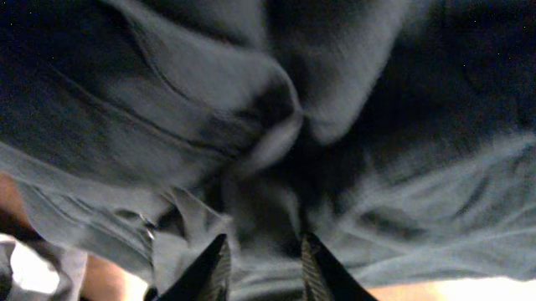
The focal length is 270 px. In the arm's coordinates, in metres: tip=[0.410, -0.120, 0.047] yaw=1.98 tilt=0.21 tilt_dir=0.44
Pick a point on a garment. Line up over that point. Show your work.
Garment: pixel (261, 121)
Where the gripper would land: (266, 182)
Gap right in the image ~ -0.002 m
Gap up in the image ~ 0.028 m
Image right, in the arm's axes = (cos(yaw), sin(yaw)) = (cos(1.98), sin(1.98)) = (-0.398, 0.917)
Image up, in the arm's axes = (-sin(yaw), cos(yaw)) = (-0.917, -0.398)
Move = gap right * image right + gap up * image up = -0.002 * (-0.398, 0.917) + 0.028 * (-0.917, -0.398) = (-0.025, -0.013) m
Target = tip + move = (0.410, -0.120) + (-0.025, -0.013) = (0.385, -0.133) m
Distance to move = sqrt((-0.025)**2 + (-0.013)**2) = 0.028 m
Lined up already (within 0.02 m)? 0.028 >= 0.02, so no
